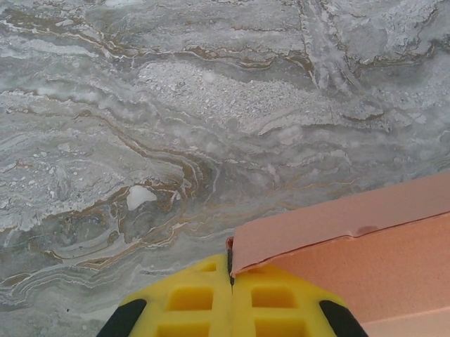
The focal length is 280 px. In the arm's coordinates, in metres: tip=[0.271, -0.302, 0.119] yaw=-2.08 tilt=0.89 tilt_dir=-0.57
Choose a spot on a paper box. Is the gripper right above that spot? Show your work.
Paper box: pixel (365, 260)
Going straight down, the gripper lands at: (221, 286)
Offset right in the picture ~ 0.037 m
Offset up in the picture ~ 0.003 m
Picture right, in the arm's axes = (cos(yaw), sin(yaw)) = (cos(-2.08), sin(-2.08)) = (-0.487, -0.873)
Picture up, in the arm's axes = (-sin(yaw), cos(yaw)) = (0.873, -0.487)
Move = offset right * picture right + offset up * picture up = 0.037 * (-0.487, -0.873) + 0.003 * (0.873, -0.487) = (-0.015, -0.034) m
Target = tip + move = (0.271, -0.302) + (-0.015, -0.034) = (0.256, -0.336) m
Distance to move = sqrt((-0.015)**2 + (-0.034)**2) = 0.037 m
Lined up (within 0.02 m)? 0.037 >= 0.02, so no
